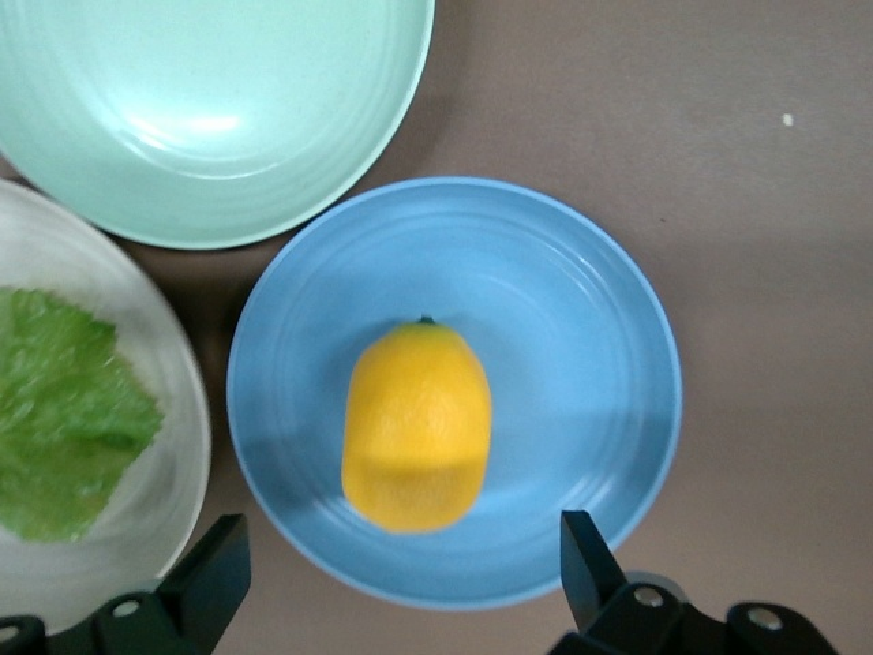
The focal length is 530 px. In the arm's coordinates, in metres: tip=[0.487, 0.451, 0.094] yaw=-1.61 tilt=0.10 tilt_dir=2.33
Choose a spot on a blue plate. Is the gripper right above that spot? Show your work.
Blue plate: at (562, 319)
Going straight down, the gripper lands at: (414, 479)
Error right in the picture: about 0.061 m
Error up in the picture: about 0.049 m
Picture right, in the arm's axes = (cos(yaw), sin(yaw)) = (cos(-1.61), sin(-1.61)) = (-0.039, -0.999)
Picture up, in the arm's axes = (-sin(yaw), cos(yaw)) = (0.999, -0.039)
Move = error right * picture right + error up * picture up = 0.061 * (-0.039, -0.999) + 0.049 * (0.999, -0.039) = (0.047, -0.063) m
Target = tip + move = (0.487, 0.451) + (0.047, -0.063) = (0.534, 0.388) m
Length of the move = sqrt(0.047^2 + (-0.063)^2) = 0.079 m
Lined up (within 0.02 m)? 0.079 >= 0.02, so no
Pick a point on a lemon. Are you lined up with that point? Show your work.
Lemon: at (416, 444)
Going straight down, the gripper lands at: (414, 479)
Error right in the picture: about 0.001 m
Error up in the picture: about 0.013 m
Picture right, in the arm's axes = (cos(yaw), sin(yaw)) = (cos(-1.61), sin(-1.61)) = (-0.039, -0.999)
Picture up, in the arm's axes = (-sin(yaw), cos(yaw)) = (0.999, -0.039)
Move = error right * picture right + error up * picture up = 0.001 * (-0.039, -0.999) + 0.013 * (0.999, -0.039) = (0.013, -0.002) m
Target = tip + move = (0.487, 0.451) + (0.013, -0.002) = (0.500, 0.449) m
Length of the move = sqrt(0.013^2 + (-0.002)^2) = 0.013 m
Lined up (within 0.02 m)? 0.013 < 0.02, so yes
